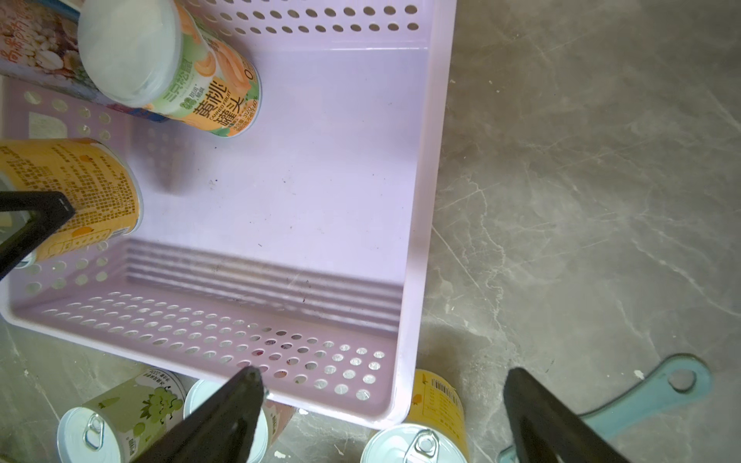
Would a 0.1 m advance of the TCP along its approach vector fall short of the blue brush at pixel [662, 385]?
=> Nope.
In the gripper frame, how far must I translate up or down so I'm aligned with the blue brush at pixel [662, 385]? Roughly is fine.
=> Offset is 0.09 m down.
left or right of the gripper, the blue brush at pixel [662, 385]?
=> The answer is right.
